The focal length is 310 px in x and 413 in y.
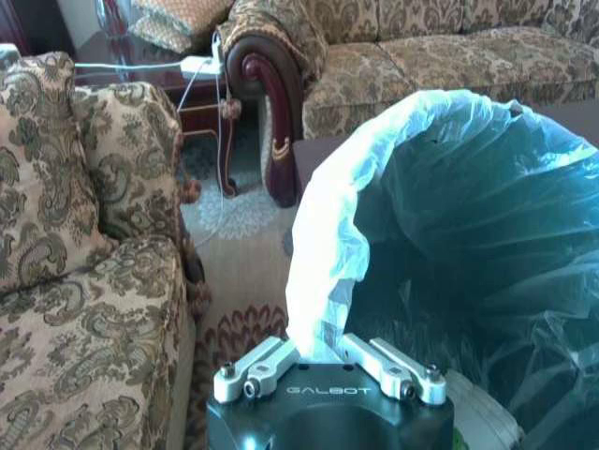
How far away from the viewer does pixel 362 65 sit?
150.0 centimetres

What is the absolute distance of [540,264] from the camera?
9.87 inches

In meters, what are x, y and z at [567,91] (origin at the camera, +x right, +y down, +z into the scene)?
(1.286, -0.499, 1.487)

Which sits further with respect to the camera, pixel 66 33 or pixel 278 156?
pixel 66 33

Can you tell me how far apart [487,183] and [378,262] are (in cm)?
10.0

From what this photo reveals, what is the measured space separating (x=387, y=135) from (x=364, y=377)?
11.0 cm

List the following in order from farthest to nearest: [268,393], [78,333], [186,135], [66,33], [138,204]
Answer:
[66,33], [186,135], [138,204], [78,333], [268,393]

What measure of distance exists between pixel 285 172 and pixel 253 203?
269mm

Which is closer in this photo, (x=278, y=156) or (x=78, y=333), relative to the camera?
(x=78, y=333)

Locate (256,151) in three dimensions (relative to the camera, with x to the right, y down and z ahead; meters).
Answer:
(-0.250, -0.299, 1.592)

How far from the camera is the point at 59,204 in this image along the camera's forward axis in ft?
2.367

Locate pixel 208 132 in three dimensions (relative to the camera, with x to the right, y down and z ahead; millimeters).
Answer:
(-444, -328, 1398)

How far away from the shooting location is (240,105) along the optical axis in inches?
52.23

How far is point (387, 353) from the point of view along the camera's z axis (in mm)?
160

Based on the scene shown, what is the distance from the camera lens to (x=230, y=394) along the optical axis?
140 mm

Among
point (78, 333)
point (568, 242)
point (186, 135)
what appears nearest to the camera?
point (568, 242)

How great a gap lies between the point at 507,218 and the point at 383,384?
187 mm

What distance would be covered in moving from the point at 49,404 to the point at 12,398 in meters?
0.073

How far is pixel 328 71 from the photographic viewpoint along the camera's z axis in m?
1.456

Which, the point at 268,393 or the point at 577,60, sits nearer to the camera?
the point at 268,393

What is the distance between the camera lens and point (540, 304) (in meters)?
0.252

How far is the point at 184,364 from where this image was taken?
0.936m

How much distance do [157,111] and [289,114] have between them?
63.3 cm
